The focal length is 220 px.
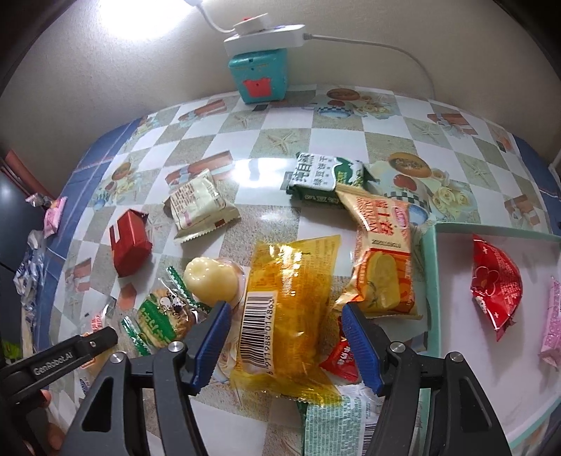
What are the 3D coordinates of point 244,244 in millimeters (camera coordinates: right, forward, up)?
(-34, 185, 2)

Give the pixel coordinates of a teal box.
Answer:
(259,77)

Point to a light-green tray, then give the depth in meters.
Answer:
(431,281), 0.127 meters

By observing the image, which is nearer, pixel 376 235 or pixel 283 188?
pixel 376 235

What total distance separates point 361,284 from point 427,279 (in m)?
0.064

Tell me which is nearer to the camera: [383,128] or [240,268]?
[240,268]

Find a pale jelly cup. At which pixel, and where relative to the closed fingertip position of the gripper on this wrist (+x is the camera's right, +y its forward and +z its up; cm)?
[210, 281], offset (-5.1, 1.1, 1.3)

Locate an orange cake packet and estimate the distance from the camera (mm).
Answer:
(386, 267), 123 mm

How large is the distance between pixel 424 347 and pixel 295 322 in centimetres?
11.0

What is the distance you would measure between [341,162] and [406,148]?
11.1cm

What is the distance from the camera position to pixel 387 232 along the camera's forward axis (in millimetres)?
129

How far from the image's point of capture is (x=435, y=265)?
12.3 cm

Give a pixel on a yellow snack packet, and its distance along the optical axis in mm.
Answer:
[288,309], 111 mm

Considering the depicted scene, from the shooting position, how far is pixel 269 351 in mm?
105

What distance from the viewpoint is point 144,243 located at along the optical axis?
0.587ft

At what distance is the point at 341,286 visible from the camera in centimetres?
15.8

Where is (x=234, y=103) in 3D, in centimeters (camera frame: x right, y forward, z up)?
(-8.6, 30.2, 24.5)

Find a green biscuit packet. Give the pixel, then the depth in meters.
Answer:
(326,179), 0.172 meters

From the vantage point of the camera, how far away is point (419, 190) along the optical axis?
18.4 cm

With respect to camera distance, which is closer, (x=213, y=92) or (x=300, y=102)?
(x=300, y=102)

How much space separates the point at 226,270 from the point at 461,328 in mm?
198

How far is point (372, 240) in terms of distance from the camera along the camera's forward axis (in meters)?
0.126

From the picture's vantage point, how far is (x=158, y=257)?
0.631 feet
